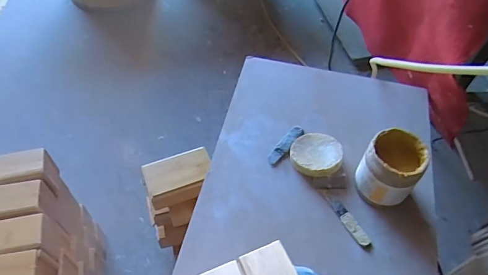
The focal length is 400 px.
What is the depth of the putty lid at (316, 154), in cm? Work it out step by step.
Opposite edges: (289, 154), (343, 154)
True size ≈ 8.8 cm
Size in the image = 343 - 289 = 54 px
Depth = focal length × true size / size in the image = 400 × 8.8 / 54 = 65.2 cm
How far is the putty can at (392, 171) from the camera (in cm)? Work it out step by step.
Opposite edges: (410, 132), (371, 203)
True size ≈ 12.3 cm
Size in the image = √((410 - 371)² + (203 - 132)²) = 81 px
Depth = focal length × true size / size in the image = 400 × 12.3 / 81 = 60.7 cm
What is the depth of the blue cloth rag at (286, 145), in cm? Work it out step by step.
Opposite edges: (300, 127), (269, 163)
True size ≈ 8.1 cm
Size in the image = √((300 - 269)² + (163 - 127)²) = 48 px
Depth = focal length × true size / size in the image = 400 × 8.1 / 48 = 67.5 cm
